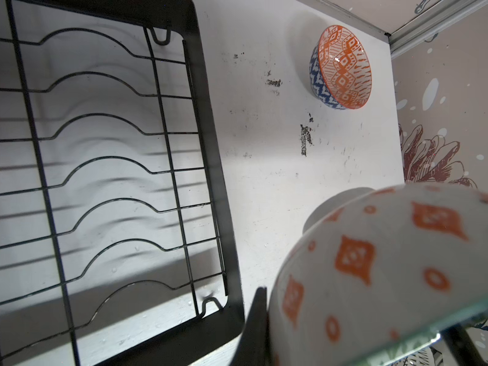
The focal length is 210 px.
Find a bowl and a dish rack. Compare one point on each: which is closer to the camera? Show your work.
Bowl: pixel (339, 69), depth ≈ 35.5 cm
Dish rack: pixel (59, 113), depth ≈ 17.2 cm
Compare the depths: 17.2 < 35.5
Closer to the camera: dish rack
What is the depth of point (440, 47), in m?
0.460
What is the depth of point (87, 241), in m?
0.178
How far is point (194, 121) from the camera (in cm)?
23.9
